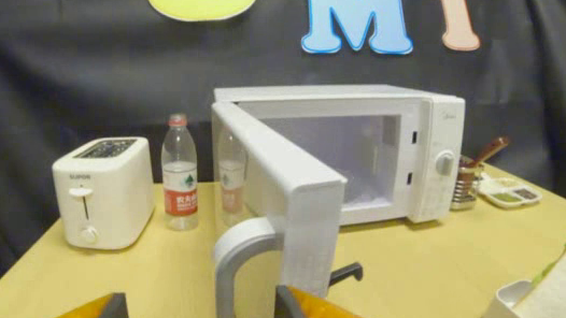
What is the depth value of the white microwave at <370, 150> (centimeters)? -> 67.9 centimeters
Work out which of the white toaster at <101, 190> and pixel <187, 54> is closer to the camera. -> the white toaster at <101, 190>
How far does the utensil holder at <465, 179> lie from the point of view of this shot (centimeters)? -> 68.5 centimeters
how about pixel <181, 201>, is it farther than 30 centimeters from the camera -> yes
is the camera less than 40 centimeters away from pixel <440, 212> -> no
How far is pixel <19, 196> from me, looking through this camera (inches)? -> 32.1 inches
